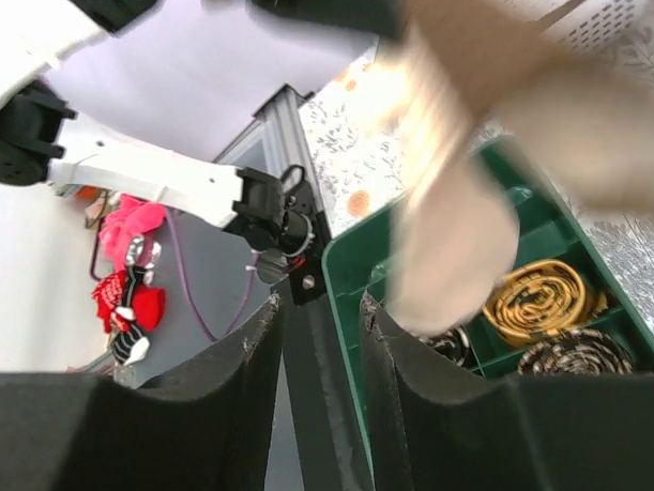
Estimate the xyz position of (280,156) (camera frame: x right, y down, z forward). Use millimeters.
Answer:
(-81, -156, 741)

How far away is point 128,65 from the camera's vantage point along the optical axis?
27.08 inches

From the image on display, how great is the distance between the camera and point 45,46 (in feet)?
0.95

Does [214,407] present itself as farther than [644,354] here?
No

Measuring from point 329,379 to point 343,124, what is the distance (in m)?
0.39

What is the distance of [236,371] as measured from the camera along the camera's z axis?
0.265 ft

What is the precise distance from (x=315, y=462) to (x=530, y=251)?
33.7 cm

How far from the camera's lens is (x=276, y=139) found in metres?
0.77

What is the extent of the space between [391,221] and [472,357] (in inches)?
6.66

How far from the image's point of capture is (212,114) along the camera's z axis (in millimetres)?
807

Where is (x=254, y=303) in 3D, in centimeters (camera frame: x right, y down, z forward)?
(-11.3, 9.0, 65.2)

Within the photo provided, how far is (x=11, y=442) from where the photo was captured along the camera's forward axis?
3.1 cm

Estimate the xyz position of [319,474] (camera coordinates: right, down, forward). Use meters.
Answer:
(-0.009, 0.265, 0.481)

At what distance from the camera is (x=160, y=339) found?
0.79 m

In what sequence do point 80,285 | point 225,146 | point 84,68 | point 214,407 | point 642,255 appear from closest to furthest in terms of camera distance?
point 214,407, point 642,255, point 84,68, point 225,146, point 80,285

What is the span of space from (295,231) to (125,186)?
22.3 centimetres

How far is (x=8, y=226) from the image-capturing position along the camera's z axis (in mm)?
2186

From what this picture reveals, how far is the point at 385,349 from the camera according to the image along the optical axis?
0.09m

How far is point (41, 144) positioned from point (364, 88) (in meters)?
0.45

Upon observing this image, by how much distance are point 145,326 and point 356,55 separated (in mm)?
643

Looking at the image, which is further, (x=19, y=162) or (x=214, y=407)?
(x=19, y=162)

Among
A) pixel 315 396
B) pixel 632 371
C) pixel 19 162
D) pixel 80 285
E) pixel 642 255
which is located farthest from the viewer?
pixel 80 285

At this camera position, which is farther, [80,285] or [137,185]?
[80,285]
